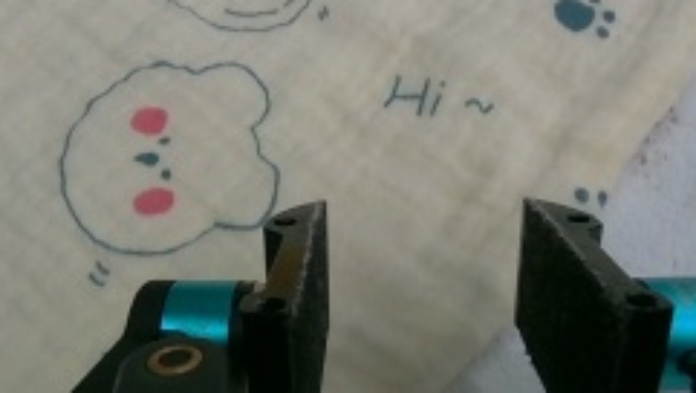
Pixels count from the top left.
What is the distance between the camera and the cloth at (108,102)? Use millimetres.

156mm, roughly.

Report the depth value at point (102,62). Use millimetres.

163mm or so.

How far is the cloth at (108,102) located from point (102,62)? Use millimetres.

Looks like 14mm.

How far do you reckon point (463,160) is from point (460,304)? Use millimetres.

They're about 34mm apart.

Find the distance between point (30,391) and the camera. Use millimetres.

I'd estimate 120mm.

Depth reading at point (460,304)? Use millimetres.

Point (460,304) sits about 122mm away.

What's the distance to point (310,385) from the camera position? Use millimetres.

81mm, roughly.

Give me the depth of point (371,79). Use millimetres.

Estimated at 152mm.

